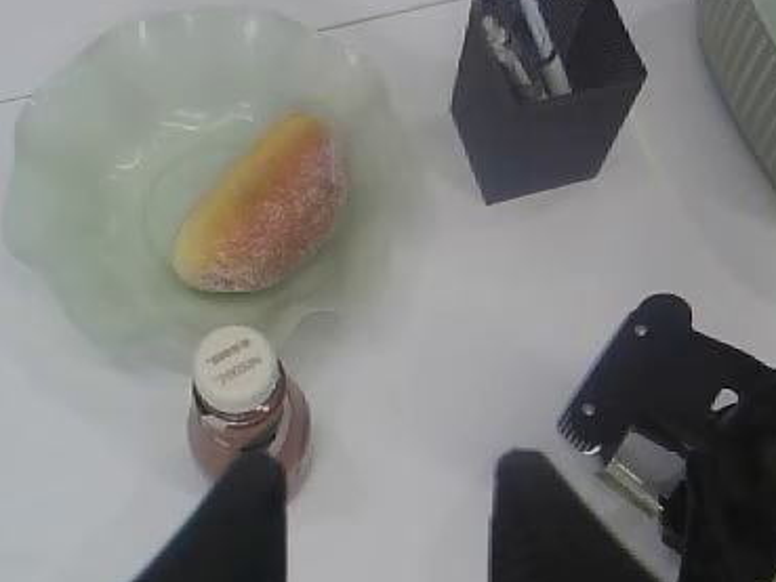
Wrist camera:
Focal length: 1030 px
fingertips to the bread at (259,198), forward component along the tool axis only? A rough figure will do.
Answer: 41 cm
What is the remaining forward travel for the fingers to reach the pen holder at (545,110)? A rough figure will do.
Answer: 41 cm
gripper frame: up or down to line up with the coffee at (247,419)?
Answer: down
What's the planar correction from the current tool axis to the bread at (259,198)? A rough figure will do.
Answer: left by 6 cm and down by 9 cm
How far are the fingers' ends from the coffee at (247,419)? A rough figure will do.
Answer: 29 cm
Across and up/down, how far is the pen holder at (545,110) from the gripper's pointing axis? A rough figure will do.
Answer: right by 8 cm and down by 5 cm
